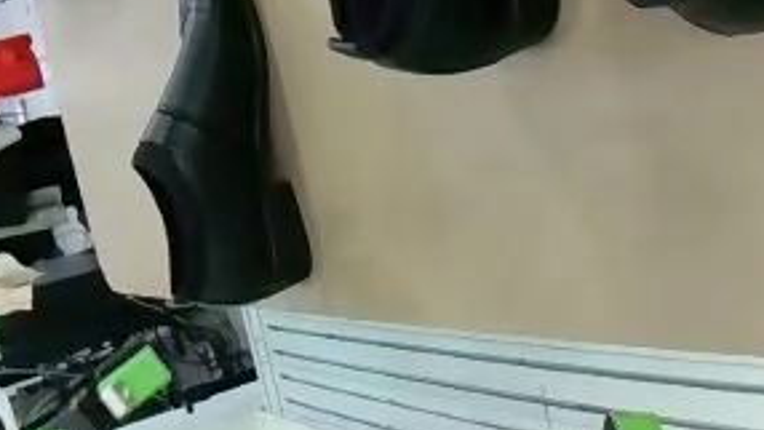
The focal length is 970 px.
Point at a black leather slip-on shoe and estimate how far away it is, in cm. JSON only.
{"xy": [204, 156], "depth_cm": 64.9}
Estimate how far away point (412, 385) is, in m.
0.875
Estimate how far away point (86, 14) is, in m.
0.979
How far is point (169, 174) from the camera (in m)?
0.653
